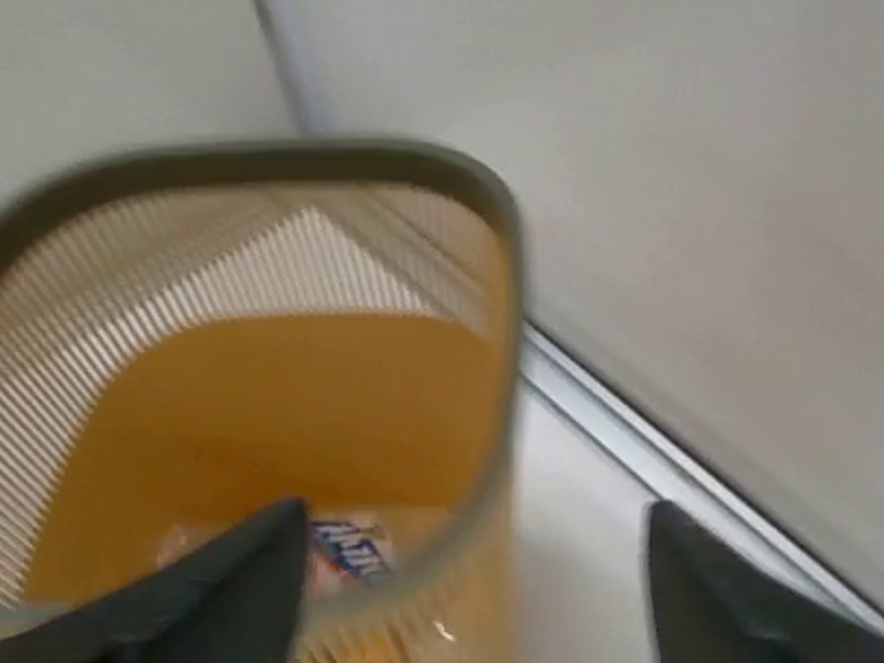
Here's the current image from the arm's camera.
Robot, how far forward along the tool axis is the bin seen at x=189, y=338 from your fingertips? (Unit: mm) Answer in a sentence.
Counting only the direction the gripper points, the bin is ahead of the jaw tips by 259mm.
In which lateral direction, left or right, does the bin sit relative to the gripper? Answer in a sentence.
The lateral correction needed for the bin is to the left.
